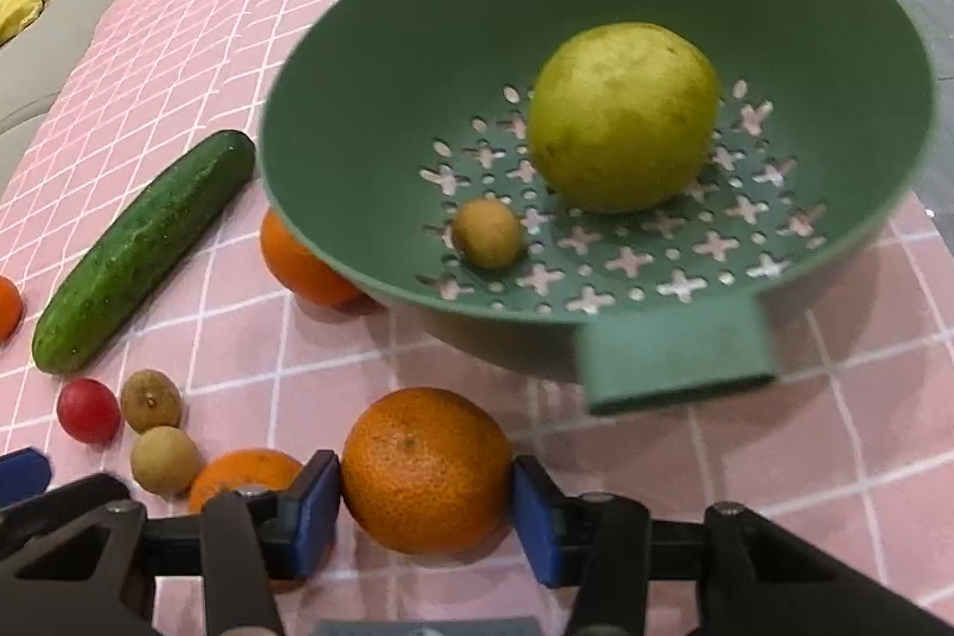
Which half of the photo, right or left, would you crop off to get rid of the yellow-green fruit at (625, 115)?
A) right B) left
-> A) right
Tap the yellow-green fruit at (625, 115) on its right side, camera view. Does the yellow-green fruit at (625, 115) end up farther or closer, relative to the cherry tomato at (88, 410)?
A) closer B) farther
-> A) closer
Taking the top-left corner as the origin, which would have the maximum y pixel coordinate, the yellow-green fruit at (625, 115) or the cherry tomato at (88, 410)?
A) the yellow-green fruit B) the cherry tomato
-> B) the cherry tomato
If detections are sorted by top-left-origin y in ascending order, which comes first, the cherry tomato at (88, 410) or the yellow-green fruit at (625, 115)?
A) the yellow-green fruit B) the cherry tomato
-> A) the yellow-green fruit
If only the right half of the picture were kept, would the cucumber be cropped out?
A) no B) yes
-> B) yes
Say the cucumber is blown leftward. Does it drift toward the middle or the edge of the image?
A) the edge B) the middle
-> A) the edge
